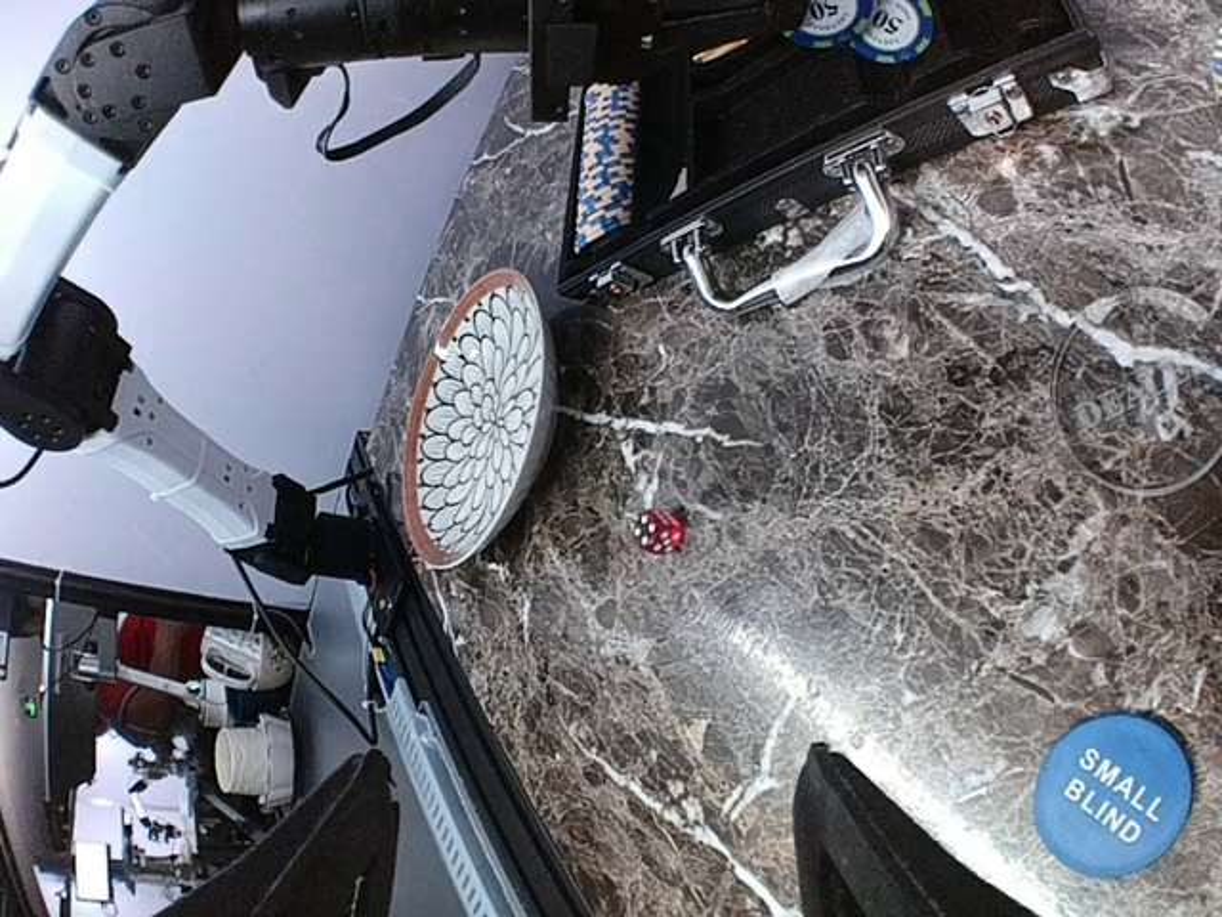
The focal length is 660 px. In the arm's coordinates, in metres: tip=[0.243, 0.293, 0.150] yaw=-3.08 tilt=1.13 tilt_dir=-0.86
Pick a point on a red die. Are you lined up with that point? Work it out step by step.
Red die: pixel (659, 533)
Where the gripper would land if lowered vertically: (949, 718)
Error right in the image ~ -0.120 m
Error up in the image ~ 0.086 m
Image right, in the arm's axes = (cos(yaw), sin(yaw)) = (cos(-3.08), sin(-3.08)) = (-0.998, -0.062)
Image up, in the arm's axes = (-sin(yaw), cos(yaw)) = (0.062, -0.998)
Move = error right * image right + error up * image up = -0.120 * (-0.998, -0.062) + 0.086 * (0.062, -0.998) = (0.125, -0.078) m
Goal = tip + move = (0.243, 0.293) + (0.125, -0.078) = (0.368, 0.215) m
Distance to move = sqrt(0.125**2 + (-0.078)**2) = 0.147 m
Lined up (within 0.02 m)? 0.147 >= 0.02, so no
